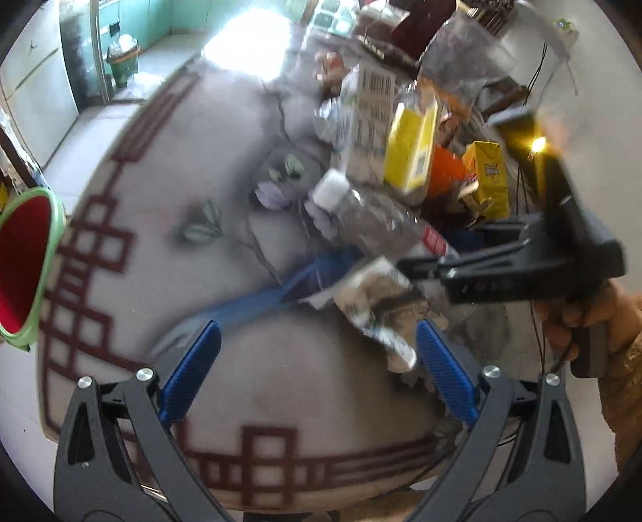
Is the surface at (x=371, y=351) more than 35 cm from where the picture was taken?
no
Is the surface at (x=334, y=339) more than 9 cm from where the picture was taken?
yes
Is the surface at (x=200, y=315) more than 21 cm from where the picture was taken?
no
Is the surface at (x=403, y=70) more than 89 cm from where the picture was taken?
no
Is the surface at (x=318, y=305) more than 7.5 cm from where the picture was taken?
yes
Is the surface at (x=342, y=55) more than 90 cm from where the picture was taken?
no
